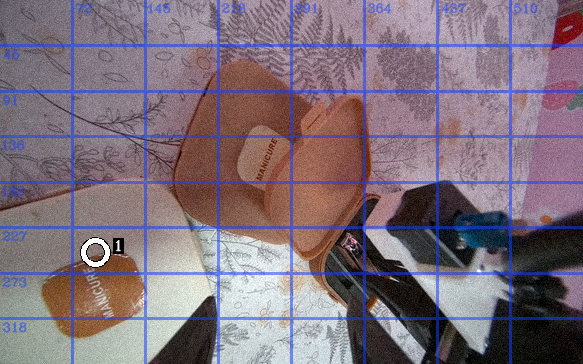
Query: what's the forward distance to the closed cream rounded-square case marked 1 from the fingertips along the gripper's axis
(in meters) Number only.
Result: 0.019
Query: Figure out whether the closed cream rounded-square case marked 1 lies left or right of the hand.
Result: left
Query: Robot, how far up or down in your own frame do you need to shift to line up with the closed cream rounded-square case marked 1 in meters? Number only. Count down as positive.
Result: -0.011
